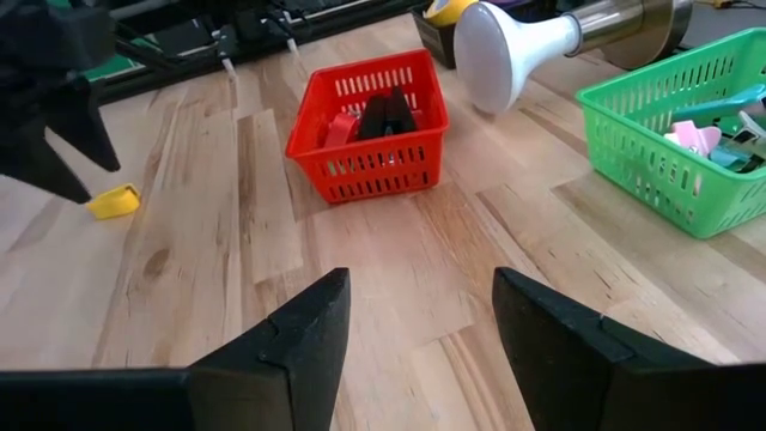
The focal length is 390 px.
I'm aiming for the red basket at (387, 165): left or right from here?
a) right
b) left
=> b)
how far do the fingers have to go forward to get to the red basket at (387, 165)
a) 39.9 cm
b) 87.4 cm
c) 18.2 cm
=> c)
